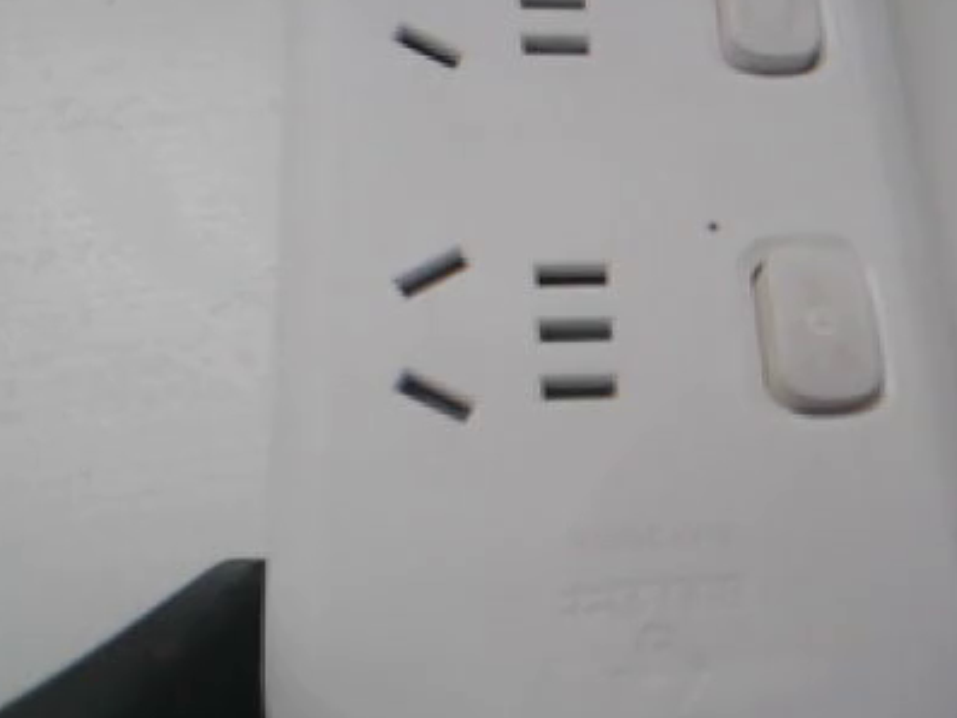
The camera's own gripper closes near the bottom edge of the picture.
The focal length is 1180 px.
For the fingertips to be even with the strip, the arm must advance 0.8cm.
In the left-right direction, the strip is displaced from the claw by 0.3cm to the left.
Seen from the wrist camera, the strip sits off the gripper axis vertically, at 2.2cm up.
